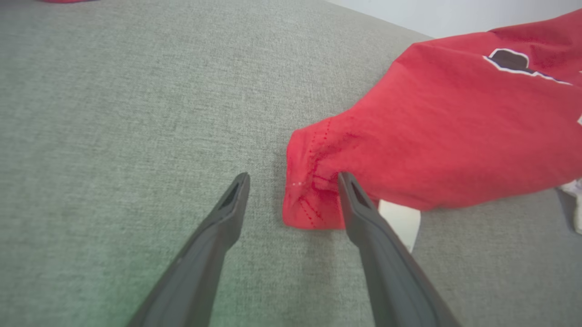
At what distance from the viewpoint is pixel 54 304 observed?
2.97 inches

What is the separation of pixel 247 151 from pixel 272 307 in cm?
7.7

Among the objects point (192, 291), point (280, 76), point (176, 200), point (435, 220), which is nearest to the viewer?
point (192, 291)

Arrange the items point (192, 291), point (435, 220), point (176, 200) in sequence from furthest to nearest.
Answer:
point (435, 220) > point (176, 200) > point (192, 291)

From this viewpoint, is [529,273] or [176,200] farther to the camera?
[529,273]

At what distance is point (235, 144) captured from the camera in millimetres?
123

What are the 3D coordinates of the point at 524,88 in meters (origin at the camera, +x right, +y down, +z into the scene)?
(0.185, -0.069, 0.169)

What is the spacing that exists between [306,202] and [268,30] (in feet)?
0.544

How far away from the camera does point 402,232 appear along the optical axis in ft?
0.381

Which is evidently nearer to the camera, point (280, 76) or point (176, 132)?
point (176, 132)

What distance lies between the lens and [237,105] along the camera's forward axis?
0.445 feet

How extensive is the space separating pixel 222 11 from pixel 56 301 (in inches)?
8.87

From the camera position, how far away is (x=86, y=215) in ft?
0.295

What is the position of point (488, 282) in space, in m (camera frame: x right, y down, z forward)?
(0.117, 0.065, 0.128)

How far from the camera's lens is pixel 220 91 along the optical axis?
0.452 ft

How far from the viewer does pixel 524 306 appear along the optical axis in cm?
12.8

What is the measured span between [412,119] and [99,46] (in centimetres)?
21.1

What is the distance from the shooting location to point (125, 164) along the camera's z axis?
0.337ft

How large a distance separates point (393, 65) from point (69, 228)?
23.2cm

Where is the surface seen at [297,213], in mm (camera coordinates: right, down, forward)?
(2, 19, 105)

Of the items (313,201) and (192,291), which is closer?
(192,291)

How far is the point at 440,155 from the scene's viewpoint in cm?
13.7

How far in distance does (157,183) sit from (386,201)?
11.7 centimetres
